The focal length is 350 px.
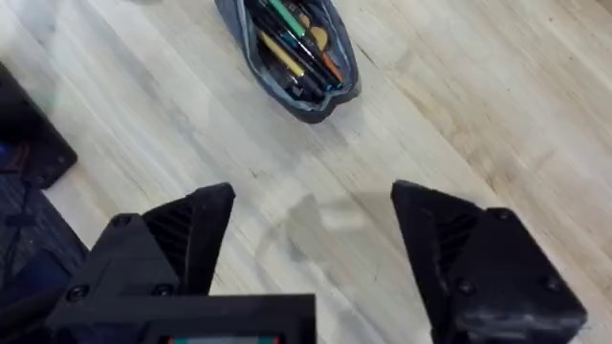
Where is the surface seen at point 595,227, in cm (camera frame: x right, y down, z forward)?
(34.0, 7.3, 41.6)

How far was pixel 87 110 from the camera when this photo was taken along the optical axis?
1.568 ft

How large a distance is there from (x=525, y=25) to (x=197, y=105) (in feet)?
1.397

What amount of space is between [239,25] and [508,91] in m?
0.333

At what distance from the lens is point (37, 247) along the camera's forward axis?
1.432 m

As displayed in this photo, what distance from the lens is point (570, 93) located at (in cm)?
42.2

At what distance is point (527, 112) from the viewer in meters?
0.426

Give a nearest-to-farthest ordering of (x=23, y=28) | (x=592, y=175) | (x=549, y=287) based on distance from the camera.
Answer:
(x=549, y=287), (x=592, y=175), (x=23, y=28)

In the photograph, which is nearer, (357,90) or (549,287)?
(549,287)

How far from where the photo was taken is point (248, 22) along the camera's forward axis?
1.204 feet

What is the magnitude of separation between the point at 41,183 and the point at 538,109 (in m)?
0.647

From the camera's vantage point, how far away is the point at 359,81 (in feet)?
1.463

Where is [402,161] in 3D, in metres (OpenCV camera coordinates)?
(0.115, -0.008, 0.439)

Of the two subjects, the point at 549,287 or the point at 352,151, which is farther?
the point at 352,151

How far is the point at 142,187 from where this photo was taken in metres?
0.468

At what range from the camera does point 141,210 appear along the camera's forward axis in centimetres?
46.7

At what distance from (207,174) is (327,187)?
0.159 meters

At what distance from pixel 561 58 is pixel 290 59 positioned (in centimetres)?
32.9

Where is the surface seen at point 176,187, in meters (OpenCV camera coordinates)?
(-0.177, 0.028, 0.464)

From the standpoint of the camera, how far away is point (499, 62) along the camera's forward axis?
431 millimetres

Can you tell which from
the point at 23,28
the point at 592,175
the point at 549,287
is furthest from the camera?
the point at 23,28

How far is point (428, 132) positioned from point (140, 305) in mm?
400
